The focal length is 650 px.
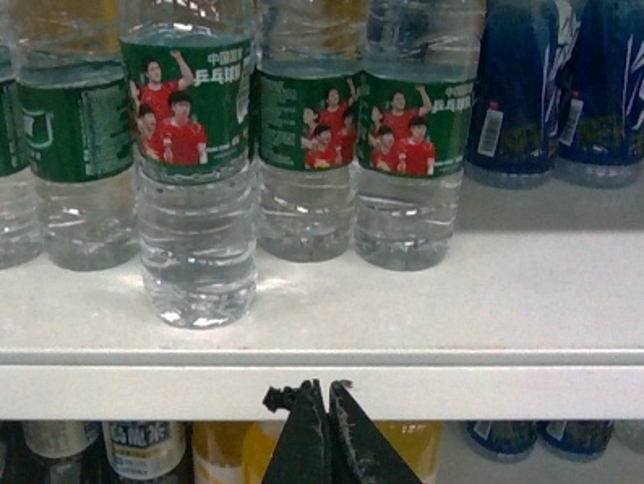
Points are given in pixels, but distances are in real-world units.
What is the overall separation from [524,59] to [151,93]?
1.038ft

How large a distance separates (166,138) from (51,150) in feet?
0.33

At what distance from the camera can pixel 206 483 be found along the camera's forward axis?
1.713 ft

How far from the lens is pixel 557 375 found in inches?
13.27

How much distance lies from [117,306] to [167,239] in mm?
69

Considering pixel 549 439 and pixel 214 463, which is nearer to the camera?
pixel 214 463

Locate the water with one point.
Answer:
(192, 127)

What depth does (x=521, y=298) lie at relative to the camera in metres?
0.39

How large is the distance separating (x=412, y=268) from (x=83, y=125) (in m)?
0.21

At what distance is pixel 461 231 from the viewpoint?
0.46m

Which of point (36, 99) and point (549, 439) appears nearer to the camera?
point (36, 99)

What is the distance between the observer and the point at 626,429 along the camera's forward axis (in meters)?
0.70

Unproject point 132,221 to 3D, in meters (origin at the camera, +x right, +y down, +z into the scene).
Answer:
(-0.118, -0.012, 0.394)

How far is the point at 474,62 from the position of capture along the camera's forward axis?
0.36 m

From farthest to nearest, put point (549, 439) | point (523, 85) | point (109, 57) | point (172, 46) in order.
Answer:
point (549, 439) > point (523, 85) > point (109, 57) > point (172, 46)

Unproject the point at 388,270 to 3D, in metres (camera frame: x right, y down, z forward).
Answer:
(0.040, 0.018, 0.408)

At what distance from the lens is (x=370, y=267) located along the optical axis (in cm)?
41.1

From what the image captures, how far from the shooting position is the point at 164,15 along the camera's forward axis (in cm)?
26.9
